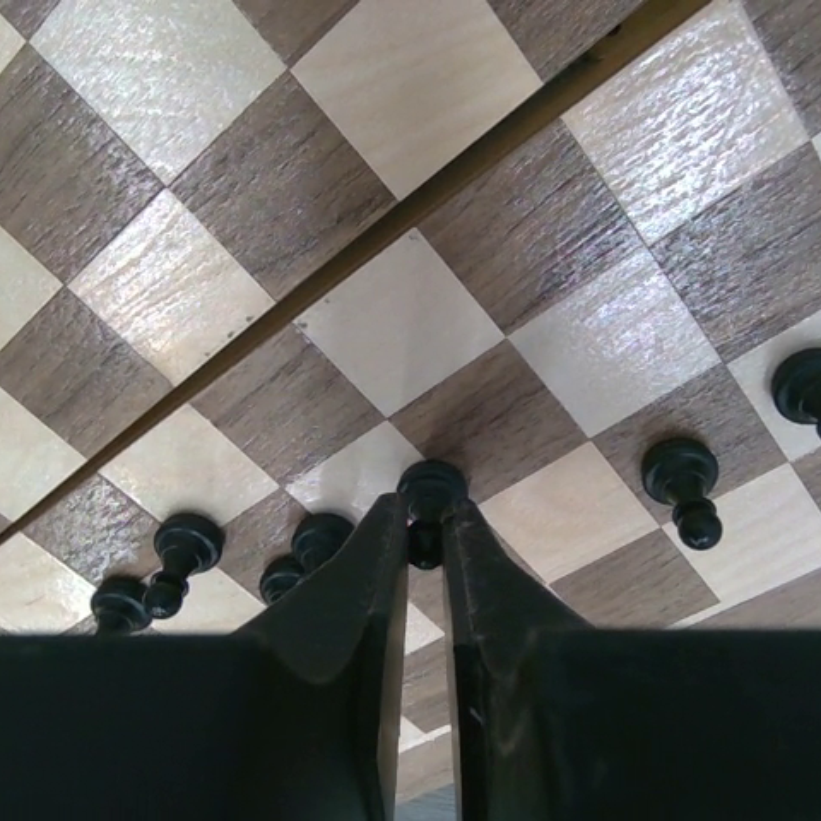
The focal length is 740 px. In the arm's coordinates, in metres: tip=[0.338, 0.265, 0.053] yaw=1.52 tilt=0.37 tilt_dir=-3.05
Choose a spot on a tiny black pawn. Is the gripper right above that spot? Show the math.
Tiny black pawn: at (679, 466)
Going straight down, the gripper lands at: (426, 474)
Gap right in the image ≈ 0.052 m
Gap up in the image ≈ 0.007 m
Image right, in the arm's axes = (cos(yaw), sin(yaw)) = (cos(1.52), sin(1.52)) = (0.051, 0.999)
Image up, in the arm's axes = (-sin(yaw), cos(yaw)) = (-0.999, 0.051)
Move = gap right × image right + gap up × image up = 0.052 × (0.051, 0.999) + 0.007 × (-0.999, 0.051) = (-0.004, 0.052) m
New position = tip + move = (0.338, 0.265) + (-0.004, 0.052) = (0.334, 0.317) m
Length of the move = √((-0.004)² + 0.052²) = 0.052 m
Lined up (within 0.02 m)? 0.052 ≥ 0.02, so no
